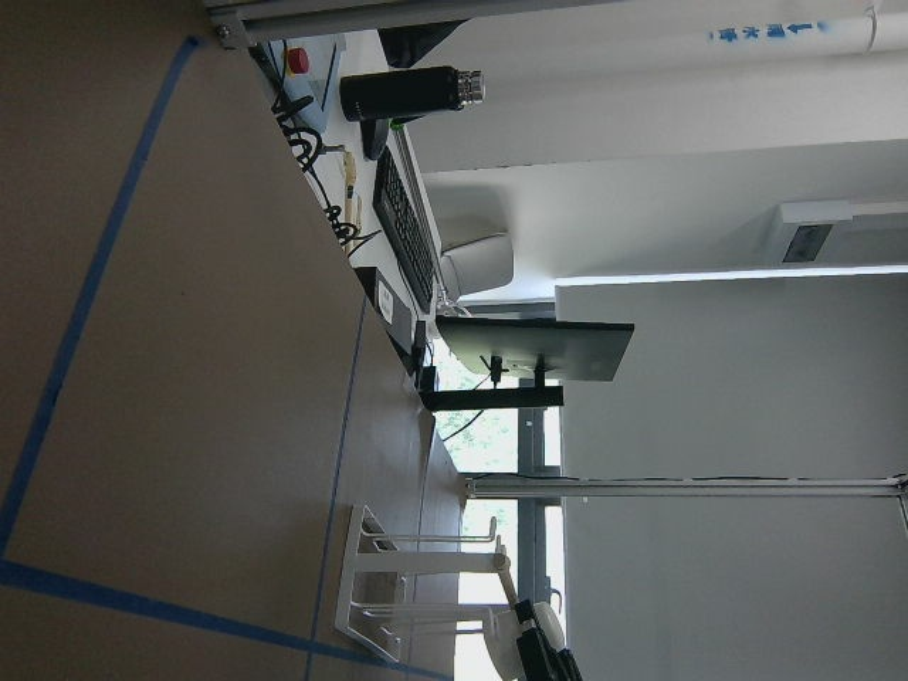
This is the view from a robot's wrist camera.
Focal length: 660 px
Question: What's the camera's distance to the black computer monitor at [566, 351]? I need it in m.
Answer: 1.171 meters

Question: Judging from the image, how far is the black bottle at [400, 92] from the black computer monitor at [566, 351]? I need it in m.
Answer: 0.514 meters

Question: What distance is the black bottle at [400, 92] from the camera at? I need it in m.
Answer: 1.041 meters

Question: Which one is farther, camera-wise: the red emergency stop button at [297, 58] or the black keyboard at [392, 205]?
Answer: the black keyboard

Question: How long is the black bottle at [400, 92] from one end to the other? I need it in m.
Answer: 0.226 meters

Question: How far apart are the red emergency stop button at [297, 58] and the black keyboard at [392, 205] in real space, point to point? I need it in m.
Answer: 0.516 meters

